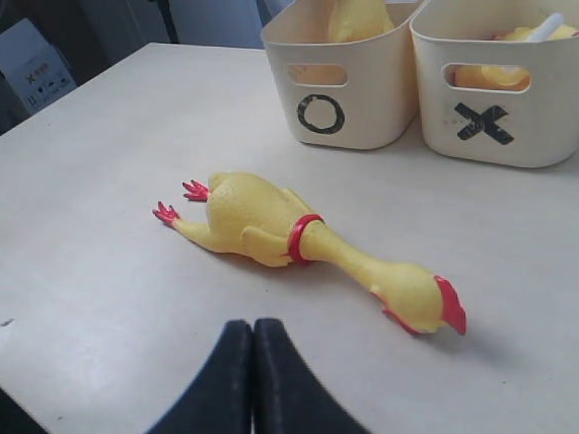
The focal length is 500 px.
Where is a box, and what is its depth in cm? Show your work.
Location: (32, 66)
Endpoints: (8, 82), (55, 48)
Span in pixels = sqrt((55 - 8)**2 + (82 - 48)**2) = 58 px
Actual span ~ 20.2 cm
Depth = focal length * actual span / span in pixels = 500 * 20.2 / 58 = 174.1 cm
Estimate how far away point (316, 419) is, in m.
0.07
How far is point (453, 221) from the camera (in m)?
0.49
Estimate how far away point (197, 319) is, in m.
0.48
